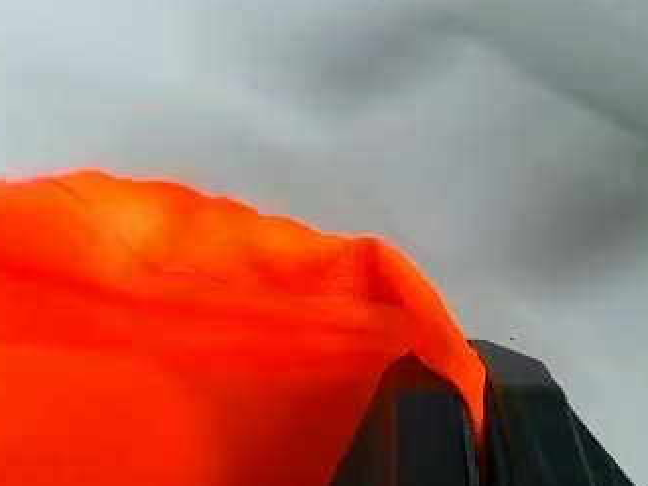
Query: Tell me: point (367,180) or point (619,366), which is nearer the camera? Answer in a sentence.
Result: That's point (619,366).
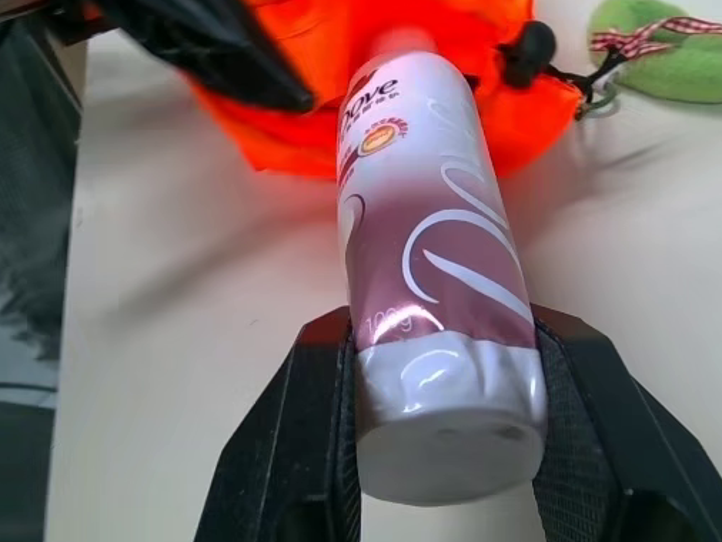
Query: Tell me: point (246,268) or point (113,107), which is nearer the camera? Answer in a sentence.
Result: That's point (246,268).
